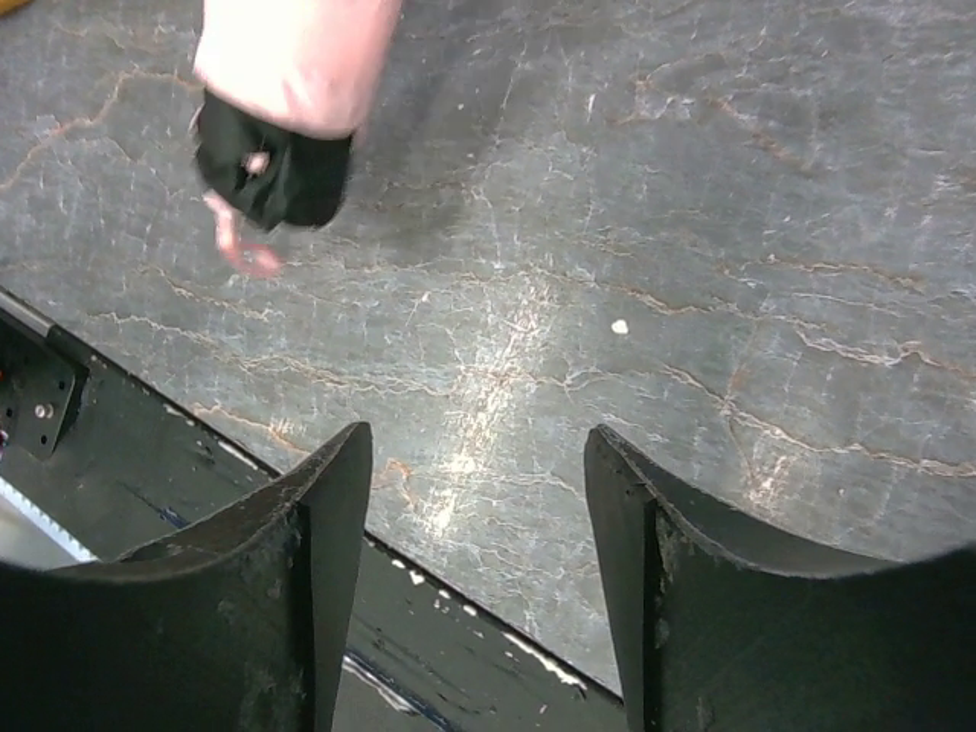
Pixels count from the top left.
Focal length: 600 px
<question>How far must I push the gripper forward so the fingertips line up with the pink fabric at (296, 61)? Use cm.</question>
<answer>The along-axis distance from the fingertips to the pink fabric at (296, 61) works out to 12.7cm.</answer>
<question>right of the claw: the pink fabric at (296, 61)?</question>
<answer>No</answer>
